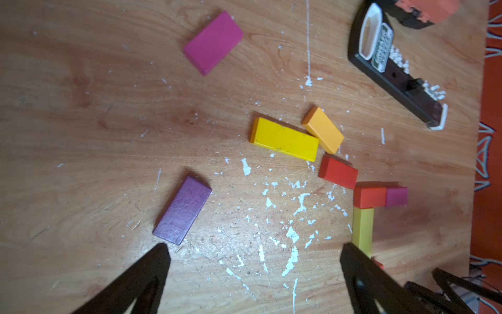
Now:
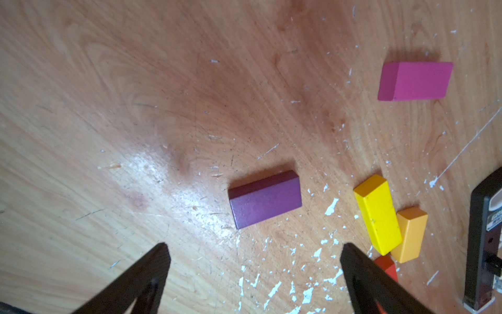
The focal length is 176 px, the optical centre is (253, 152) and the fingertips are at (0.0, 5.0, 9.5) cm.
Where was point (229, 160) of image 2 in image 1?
[135, 209]
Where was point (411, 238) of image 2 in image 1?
[323, 131]
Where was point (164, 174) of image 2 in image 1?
[97, 258]
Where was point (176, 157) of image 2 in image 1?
[95, 242]
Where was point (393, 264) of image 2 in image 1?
[332, 158]
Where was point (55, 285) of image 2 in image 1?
out of view
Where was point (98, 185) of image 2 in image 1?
[58, 306]
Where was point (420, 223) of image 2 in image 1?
[319, 116]
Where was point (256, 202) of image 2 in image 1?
[174, 217]
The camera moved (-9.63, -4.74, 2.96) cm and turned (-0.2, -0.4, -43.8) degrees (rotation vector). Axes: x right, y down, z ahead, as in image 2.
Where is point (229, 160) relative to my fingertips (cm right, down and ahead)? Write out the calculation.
In image 1: (135, 209)
Lens distortion: small
Without the rotation = (135, 209) rotated by (0.2, 0.4, 43.8) degrees = (130, 112)
Shift in x = 130 − 229 = -99 px
Pixels from centre = 130 − 253 = -123 px
Depth = (focal length × move right − pixels from centre × move ahead) / shift = (176 × (-9.63) − (-123) × 2.96) / (-99) = (-1694.88 − (-364.08)) / (-99) = -1330.8 / (-99) = 13.4 cm
Right of the camera = (x − centre x) × depth / focal length = (229 − 253) × 13.4 / 176 = -1.8 cm
Down from the camera = (y − centre y) × depth / focal length = (160 − 152) × 13.4 / 176 = 0.6 cm
From the fingertips = (right, down, depth) − fingertips = (-1.8, 0.6, 13.4) − (0.0, 5.0, 9.5) = (-1.8, -4.4, 3.9) cm
Would the fingertips close on that exact spot? no
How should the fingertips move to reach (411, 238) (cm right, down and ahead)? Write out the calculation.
In image 1: (323, 131)
Lens distortion: small
Without the rotation = (323, 131) rotated by (0.2, 0.4, 43.8) degrees = (320, 185)
Shift in x = 320 − 411 = -91 px
Pixels from centre = 320 − 253 = 67 px
Depth = (focal length × move right − pixels from centre × move ahead) / shift = (176 × (-9.63) − 67 × 2.96) / (-91) = (-1694.88 − 198.32) / (-91) = -1893.2 / (-91) = 20.8 cm
Right of the camera ≈ 18.7 cm
Down from the camera ≈ 9.6 cm
From the fingertips = (right, down, depth) − fingertips = (18.7, 9.6, 20.8) − (0.0, 5.0, 9.5) = (18.7, 4.6, 11.3) cm
Would the fingertips close on that exact spot? no
